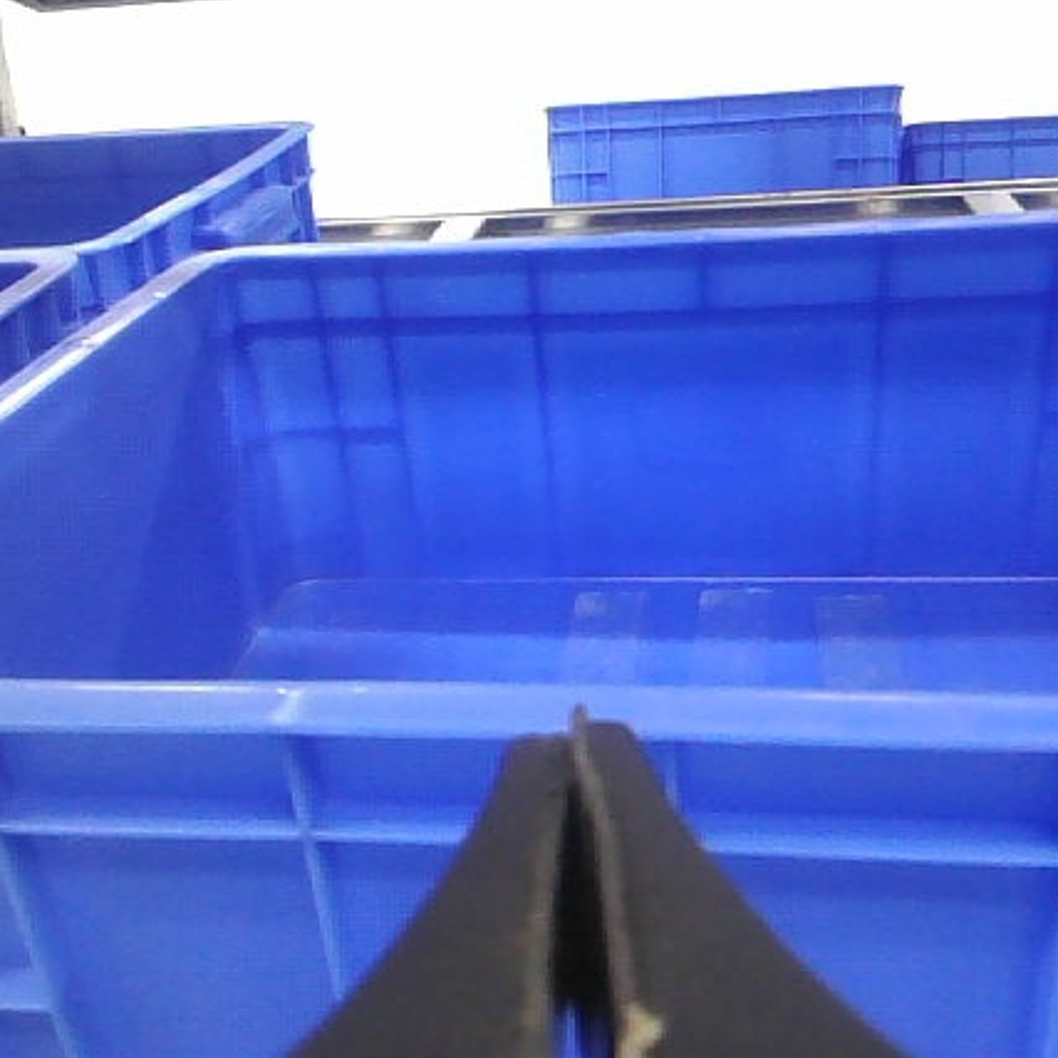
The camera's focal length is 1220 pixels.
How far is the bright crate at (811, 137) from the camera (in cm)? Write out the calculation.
Physical size: about 42.2 cm
Opposite edges: (550, 155), (901, 134)
Size in the image = sqrt((901 - 550)^2 + (155 - 134)^2) = 352 px
Distance = focal length * physical size / size in the image = 1220 * 42.2 / 352 = 146.3 cm
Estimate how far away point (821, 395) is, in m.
0.503
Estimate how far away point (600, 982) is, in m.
0.087
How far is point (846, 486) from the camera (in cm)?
52.0
